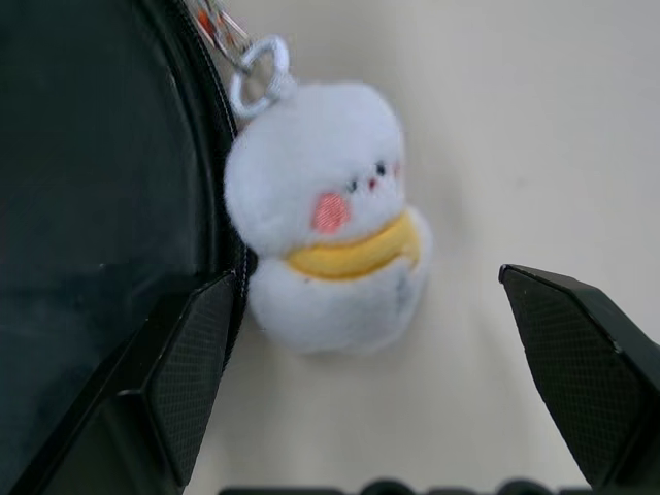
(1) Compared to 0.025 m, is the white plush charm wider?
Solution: Yes.
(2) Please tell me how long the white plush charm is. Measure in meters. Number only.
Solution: 0.068
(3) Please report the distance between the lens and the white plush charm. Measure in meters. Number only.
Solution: 0.090
